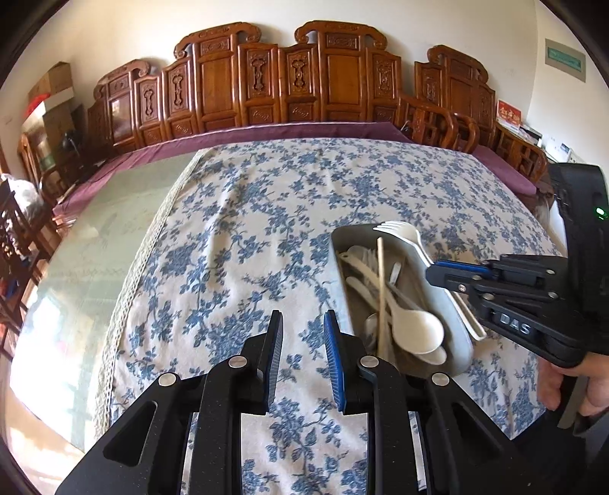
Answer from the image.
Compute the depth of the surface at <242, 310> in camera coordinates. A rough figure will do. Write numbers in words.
Twenty-seven centimetres
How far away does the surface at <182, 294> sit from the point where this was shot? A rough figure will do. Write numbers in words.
Twenty-eight centimetres
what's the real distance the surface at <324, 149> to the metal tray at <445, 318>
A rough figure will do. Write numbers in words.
Fifty-two centimetres
